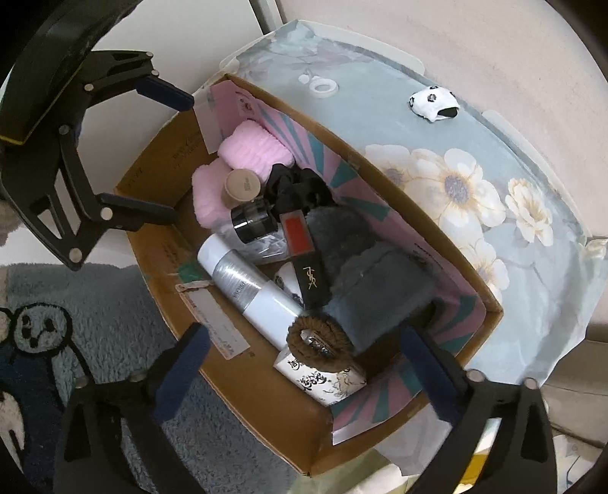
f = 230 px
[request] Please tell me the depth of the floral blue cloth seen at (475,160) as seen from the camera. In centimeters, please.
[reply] 20.5 centimeters
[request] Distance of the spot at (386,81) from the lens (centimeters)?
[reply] 24.2 centimeters
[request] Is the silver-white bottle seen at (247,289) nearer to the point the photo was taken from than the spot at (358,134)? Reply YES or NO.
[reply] YES
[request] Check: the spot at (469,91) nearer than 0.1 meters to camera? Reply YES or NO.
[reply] NO
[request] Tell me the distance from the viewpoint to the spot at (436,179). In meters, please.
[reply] 0.211 meters
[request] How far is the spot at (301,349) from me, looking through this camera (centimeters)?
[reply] 16.8 centimeters
